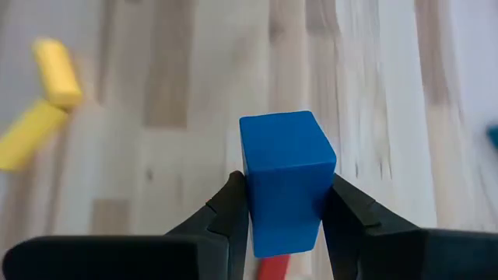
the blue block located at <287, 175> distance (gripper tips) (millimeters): 28
